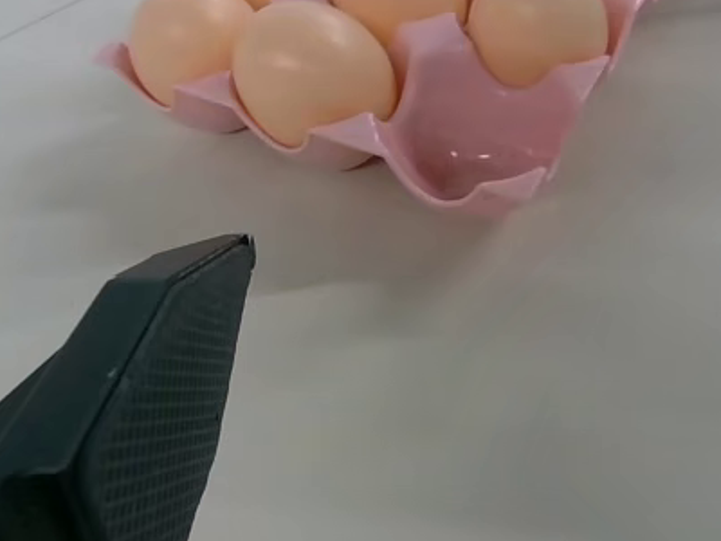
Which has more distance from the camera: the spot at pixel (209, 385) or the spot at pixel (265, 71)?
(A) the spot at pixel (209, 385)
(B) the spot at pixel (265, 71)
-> (B)
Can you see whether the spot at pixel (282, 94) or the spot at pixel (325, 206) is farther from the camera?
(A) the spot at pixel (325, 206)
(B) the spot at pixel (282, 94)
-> (A)
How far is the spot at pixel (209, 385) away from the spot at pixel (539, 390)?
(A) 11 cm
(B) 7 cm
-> (B)
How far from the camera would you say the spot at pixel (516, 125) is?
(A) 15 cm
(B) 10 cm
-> (A)
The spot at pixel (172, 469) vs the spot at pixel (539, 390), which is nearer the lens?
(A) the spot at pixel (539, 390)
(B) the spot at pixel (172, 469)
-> (B)
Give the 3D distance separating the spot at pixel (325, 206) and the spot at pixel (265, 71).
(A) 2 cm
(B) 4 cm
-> (B)
